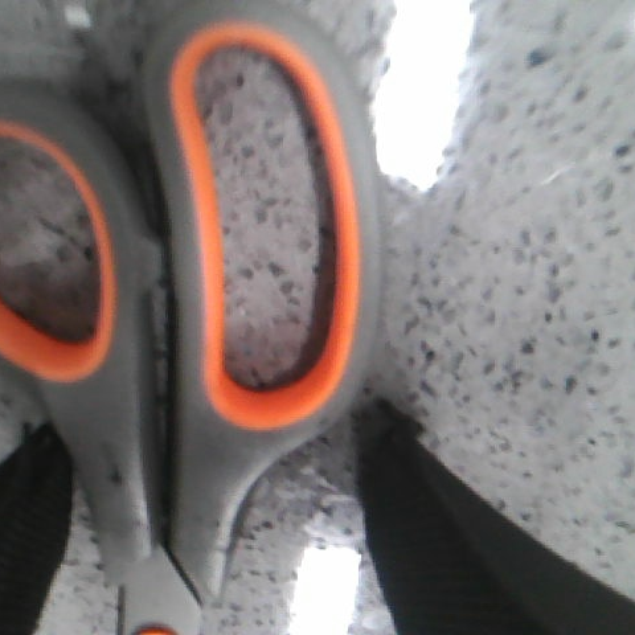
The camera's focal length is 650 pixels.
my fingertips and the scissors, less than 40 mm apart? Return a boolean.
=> True
